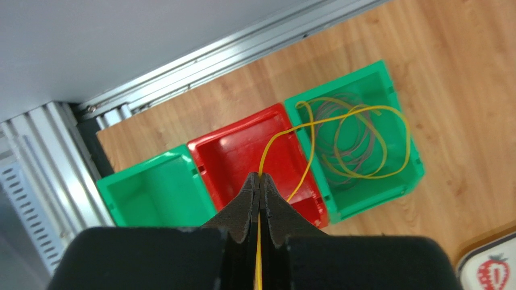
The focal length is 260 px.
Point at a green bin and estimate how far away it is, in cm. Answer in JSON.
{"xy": [155, 194], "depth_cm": 39.2}
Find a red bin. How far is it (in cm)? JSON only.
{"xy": [226, 150], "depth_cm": 38.0}
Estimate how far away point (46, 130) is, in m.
0.385
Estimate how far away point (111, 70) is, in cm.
35.6
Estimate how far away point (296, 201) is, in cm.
38.6
